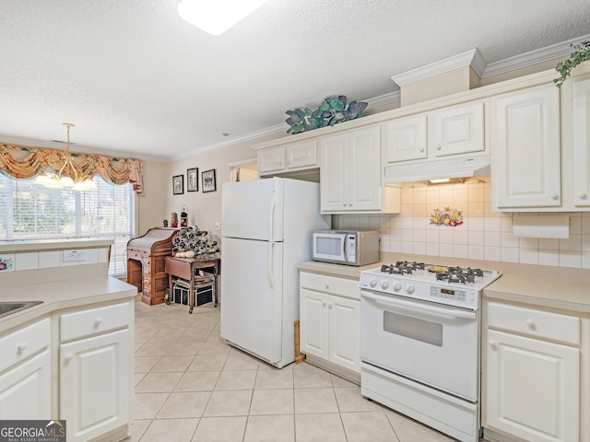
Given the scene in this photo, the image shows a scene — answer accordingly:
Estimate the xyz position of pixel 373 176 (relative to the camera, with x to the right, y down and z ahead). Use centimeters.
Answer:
(65, -37, 249)

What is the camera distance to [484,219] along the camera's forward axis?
2.28 metres

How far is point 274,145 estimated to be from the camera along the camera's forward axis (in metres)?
3.27

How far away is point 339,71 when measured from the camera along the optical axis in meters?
2.38

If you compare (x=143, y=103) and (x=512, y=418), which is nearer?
(x=512, y=418)

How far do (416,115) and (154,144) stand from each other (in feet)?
13.2

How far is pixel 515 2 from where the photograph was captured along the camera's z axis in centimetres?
161

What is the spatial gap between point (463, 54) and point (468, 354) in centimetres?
196

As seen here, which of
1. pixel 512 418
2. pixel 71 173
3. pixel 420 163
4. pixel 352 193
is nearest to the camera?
pixel 512 418

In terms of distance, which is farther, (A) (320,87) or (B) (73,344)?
(A) (320,87)

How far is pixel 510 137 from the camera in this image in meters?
1.87

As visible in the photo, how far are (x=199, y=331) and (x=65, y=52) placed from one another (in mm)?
2834

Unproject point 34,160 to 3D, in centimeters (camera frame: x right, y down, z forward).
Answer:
(-383, -89, 446)

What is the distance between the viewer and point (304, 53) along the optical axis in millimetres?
2115

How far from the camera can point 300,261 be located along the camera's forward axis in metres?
2.79

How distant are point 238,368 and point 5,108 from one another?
3.57 meters

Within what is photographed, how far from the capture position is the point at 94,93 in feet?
9.19

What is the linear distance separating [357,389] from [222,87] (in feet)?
8.94

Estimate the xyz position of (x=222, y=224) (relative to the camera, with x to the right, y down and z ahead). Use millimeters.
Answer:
(-735, 33, 3084)

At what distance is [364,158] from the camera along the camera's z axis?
2539mm

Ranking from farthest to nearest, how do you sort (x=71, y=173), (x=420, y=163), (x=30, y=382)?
1. (x=71, y=173)
2. (x=420, y=163)
3. (x=30, y=382)

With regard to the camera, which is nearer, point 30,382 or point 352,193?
point 30,382

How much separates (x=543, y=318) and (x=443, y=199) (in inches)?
44.7
